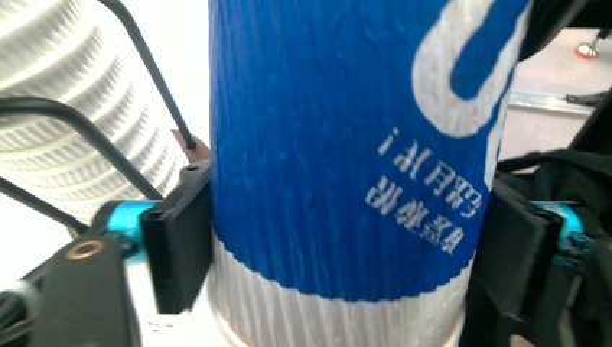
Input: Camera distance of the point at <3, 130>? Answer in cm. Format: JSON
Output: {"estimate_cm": 12.0}
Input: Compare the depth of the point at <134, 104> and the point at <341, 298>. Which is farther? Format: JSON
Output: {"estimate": "point at <134, 104>"}
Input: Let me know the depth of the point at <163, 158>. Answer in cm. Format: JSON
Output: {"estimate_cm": 18.6}
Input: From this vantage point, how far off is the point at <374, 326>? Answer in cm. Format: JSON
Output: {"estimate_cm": 6.6}
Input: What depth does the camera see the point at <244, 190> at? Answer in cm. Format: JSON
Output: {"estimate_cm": 6.3}
